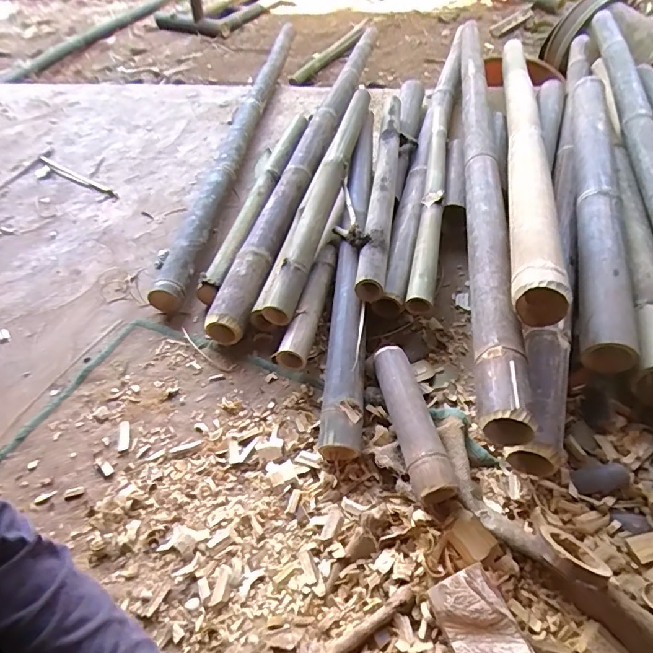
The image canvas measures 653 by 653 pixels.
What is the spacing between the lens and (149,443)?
2.151ft

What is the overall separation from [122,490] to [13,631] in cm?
34.2

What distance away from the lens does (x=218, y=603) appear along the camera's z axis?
0.52 meters

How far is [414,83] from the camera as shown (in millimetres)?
1269

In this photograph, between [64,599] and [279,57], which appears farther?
[279,57]

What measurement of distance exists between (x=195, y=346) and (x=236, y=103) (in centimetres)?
95.1

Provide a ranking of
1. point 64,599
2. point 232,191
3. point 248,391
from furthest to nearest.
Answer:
point 232,191 > point 248,391 > point 64,599

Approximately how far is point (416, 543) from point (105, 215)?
937mm

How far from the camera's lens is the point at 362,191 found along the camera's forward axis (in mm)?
931

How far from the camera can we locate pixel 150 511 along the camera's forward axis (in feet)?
1.94

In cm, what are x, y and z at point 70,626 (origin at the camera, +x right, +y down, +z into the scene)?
(-16.6, 19.4, 29.6)

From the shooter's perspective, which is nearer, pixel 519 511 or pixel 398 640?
pixel 398 640

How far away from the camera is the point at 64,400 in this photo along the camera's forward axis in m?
0.71

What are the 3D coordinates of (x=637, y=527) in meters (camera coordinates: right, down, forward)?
(0.363, 0.235, 0.534)

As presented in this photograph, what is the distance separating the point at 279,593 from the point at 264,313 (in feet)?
1.25

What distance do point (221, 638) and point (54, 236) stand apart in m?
0.87

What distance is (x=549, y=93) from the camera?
1187 millimetres

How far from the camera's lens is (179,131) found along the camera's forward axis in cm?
129.8

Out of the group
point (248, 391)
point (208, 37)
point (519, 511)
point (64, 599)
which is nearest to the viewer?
point (64, 599)

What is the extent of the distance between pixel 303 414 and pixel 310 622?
26.0 centimetres

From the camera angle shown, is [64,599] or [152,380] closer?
[64,599]

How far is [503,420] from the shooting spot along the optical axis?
476 mm

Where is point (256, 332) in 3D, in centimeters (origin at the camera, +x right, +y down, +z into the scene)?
(-11.6, 1.0, 76.5)
